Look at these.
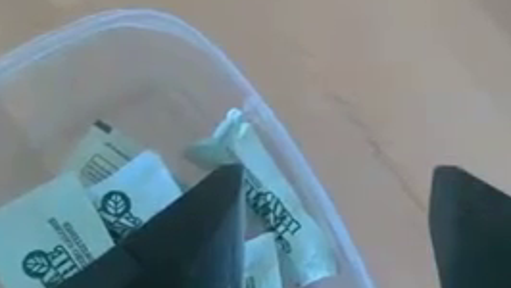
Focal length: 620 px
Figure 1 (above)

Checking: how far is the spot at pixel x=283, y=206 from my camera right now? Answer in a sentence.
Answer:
I'd estimate 190 mm.
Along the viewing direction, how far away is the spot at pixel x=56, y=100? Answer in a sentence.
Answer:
I'd say 218 mm.
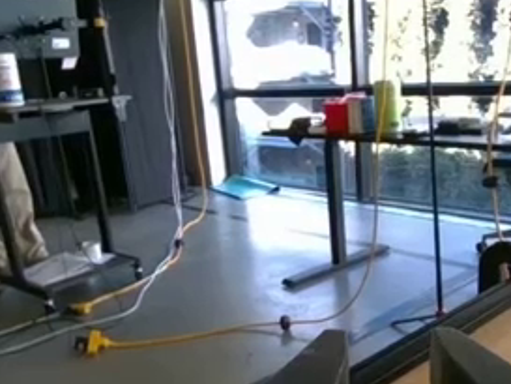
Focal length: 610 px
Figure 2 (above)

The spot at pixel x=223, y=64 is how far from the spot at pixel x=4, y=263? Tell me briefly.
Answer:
Looks like 2670 mm.
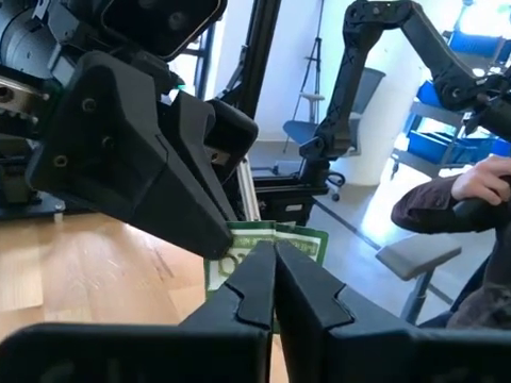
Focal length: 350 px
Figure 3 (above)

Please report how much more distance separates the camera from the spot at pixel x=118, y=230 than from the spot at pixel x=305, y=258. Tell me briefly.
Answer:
Around 440 mm, I think.
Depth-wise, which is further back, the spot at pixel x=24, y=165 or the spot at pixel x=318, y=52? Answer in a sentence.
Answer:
That's the spot at pixel x=318, y=52.
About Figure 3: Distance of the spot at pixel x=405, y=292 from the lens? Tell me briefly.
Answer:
Looks like 1648 mm.
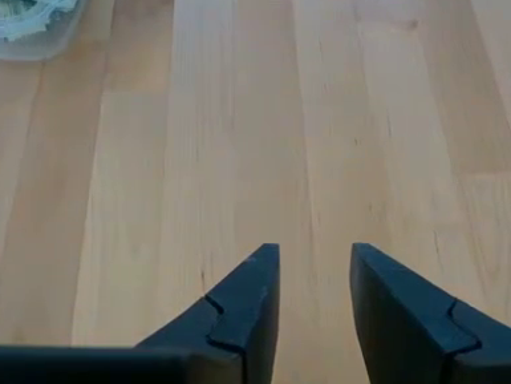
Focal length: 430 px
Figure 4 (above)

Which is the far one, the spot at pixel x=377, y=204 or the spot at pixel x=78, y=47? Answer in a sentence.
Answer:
I'd go with the spot at pixel x=78, y=47.
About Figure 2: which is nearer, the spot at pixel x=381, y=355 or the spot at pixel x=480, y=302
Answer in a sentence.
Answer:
It looks like the spot at pixel x=381, y=355 is nearer.
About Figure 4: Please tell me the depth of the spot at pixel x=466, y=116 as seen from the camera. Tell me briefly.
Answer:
296 mm from the camera.
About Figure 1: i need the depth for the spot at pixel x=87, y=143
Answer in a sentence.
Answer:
I'd estimate 209 mm.
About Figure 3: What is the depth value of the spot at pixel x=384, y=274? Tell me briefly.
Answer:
Roughly 1751 mm.
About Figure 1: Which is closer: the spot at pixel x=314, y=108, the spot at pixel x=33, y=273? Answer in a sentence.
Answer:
The spot at pixel x=33, y=273 is closer.
